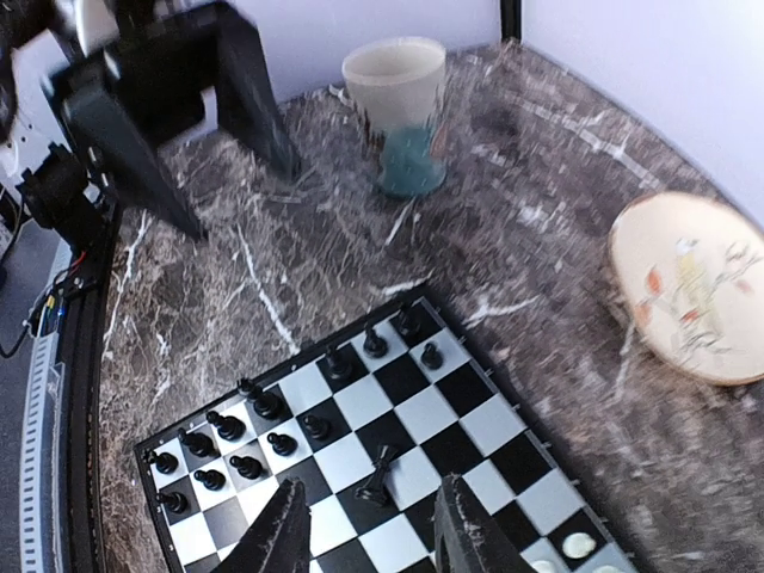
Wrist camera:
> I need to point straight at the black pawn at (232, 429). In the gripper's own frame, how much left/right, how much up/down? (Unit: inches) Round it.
Move 4 in left and 5 in down.
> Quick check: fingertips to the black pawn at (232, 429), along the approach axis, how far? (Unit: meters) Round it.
I'd say 0.14 m.
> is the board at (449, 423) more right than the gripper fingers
yes
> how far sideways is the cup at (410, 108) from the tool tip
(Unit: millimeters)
From here, 31 mm right.
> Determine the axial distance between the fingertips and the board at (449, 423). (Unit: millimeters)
Estimated 130 mm.
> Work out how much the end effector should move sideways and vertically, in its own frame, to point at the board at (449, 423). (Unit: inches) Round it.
Move the gripper 2 in right and 4 in down.
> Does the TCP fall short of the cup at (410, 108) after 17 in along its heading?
no
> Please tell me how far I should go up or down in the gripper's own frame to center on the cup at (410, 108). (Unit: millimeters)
The up/down offset of the cup at (410, 108) from the tool axis, in the gripper's own frame, is 85 mm up.
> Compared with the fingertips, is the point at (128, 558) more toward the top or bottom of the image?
The point at (128, 558) is nearer the bottom of the image than the fingertips.
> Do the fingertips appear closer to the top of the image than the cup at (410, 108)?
No.
